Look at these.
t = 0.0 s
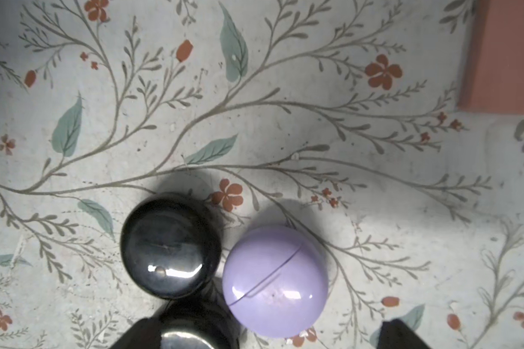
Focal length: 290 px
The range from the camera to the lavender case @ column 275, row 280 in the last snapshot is 12.5cm.
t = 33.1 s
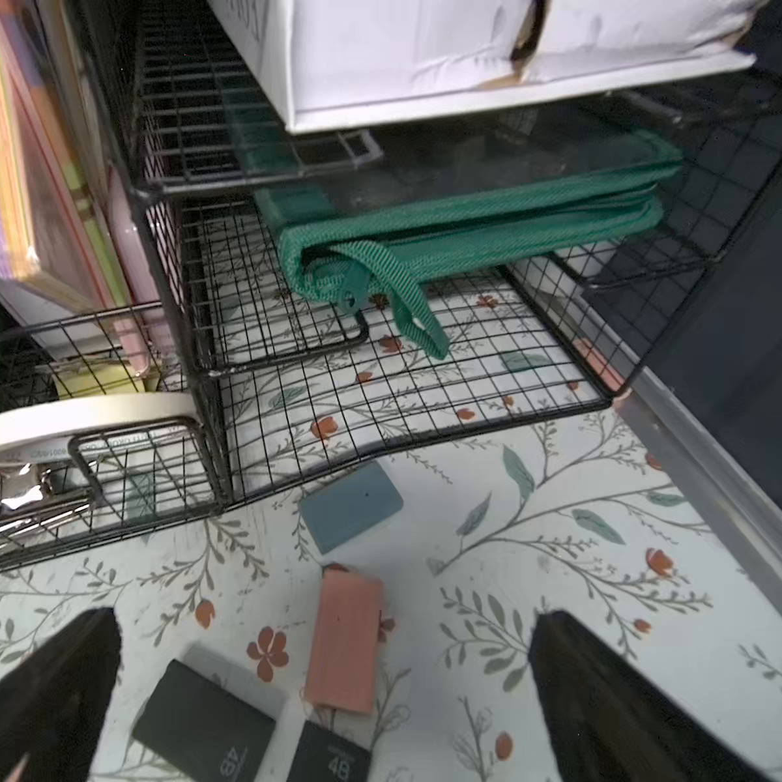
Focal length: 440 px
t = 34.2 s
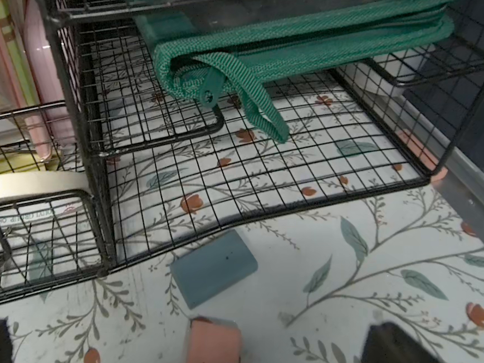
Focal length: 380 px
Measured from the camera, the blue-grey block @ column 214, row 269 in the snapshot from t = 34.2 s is 20.9cm away.
